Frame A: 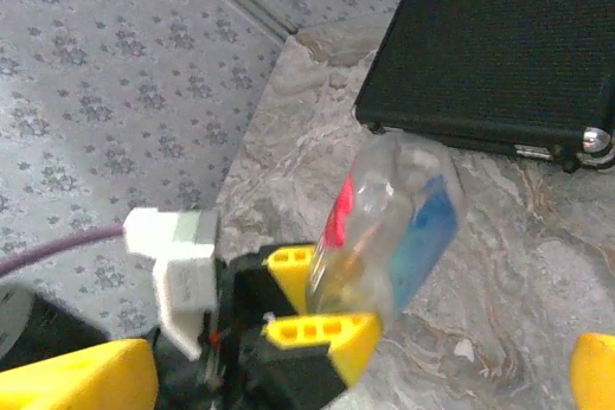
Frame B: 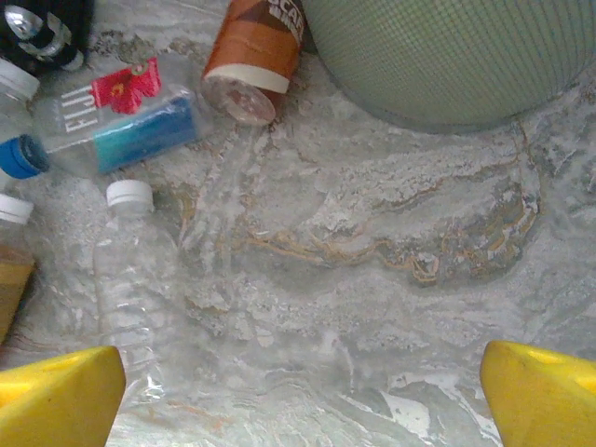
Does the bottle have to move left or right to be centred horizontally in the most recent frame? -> right
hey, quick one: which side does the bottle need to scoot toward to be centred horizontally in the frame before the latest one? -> left
